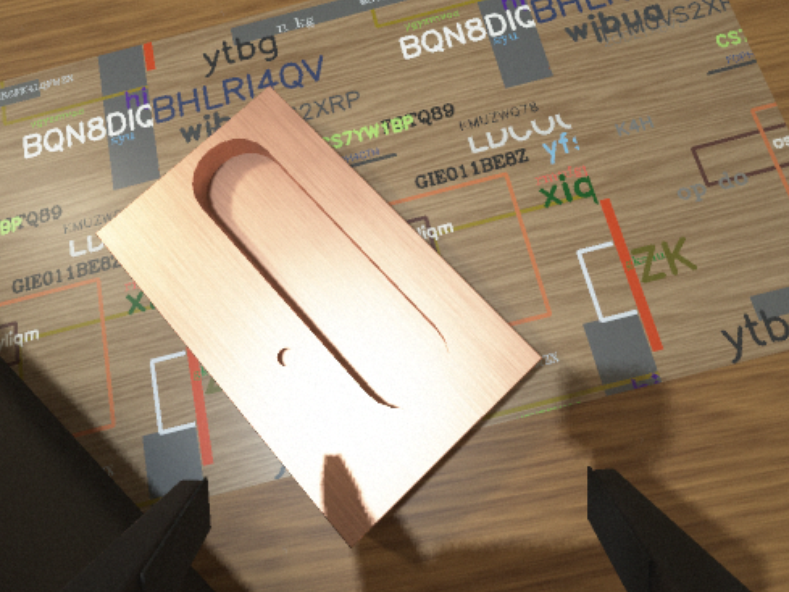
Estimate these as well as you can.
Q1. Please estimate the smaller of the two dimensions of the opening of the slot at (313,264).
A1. 0.042 m.

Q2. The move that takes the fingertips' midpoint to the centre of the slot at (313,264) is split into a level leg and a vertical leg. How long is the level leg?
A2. 0.100 m.

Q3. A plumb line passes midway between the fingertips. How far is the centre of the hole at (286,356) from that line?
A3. 0.074 m.

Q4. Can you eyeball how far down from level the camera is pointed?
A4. 78°.

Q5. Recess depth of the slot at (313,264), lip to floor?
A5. 0.018 m.

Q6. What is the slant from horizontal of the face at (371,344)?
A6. 0°.

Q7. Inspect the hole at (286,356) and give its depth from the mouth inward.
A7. 0.006 m.

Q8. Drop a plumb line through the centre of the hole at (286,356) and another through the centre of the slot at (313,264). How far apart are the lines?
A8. 0.044 m.

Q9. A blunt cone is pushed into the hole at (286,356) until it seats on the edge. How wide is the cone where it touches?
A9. 0.008 m.

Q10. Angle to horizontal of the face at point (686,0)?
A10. 0°.

